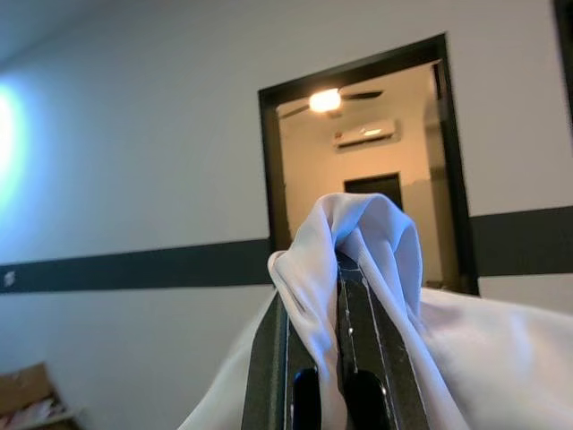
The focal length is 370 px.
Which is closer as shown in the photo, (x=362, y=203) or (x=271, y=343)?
(x=271, y=343)

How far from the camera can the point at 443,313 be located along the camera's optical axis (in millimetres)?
109

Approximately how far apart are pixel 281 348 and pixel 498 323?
0.07 meters

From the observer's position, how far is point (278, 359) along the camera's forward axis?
2.65 inches

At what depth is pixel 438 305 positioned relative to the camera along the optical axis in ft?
0.37

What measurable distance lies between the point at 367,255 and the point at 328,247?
0.038 feet

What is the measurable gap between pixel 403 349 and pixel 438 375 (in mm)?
19

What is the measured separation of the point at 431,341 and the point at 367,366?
0.152ft

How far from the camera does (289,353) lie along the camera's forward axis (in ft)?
0.22

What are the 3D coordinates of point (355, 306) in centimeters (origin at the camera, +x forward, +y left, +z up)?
(7.8, -1.4, -2.0)

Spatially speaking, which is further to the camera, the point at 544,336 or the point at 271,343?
the point at 544,336

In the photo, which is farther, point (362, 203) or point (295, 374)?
point (362, 203)

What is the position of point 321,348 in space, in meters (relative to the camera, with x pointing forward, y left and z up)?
(0.070, -0.006, -0.026)

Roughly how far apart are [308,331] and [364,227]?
49mm

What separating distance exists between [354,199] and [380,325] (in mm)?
43

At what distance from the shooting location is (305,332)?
0.07 meters

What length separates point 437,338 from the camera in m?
0.10

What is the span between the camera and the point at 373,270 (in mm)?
92

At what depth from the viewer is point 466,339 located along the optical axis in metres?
0.10

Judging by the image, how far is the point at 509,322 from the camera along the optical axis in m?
0.10

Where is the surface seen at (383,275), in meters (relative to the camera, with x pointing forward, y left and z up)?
(0.106, -0.028, -0.018)
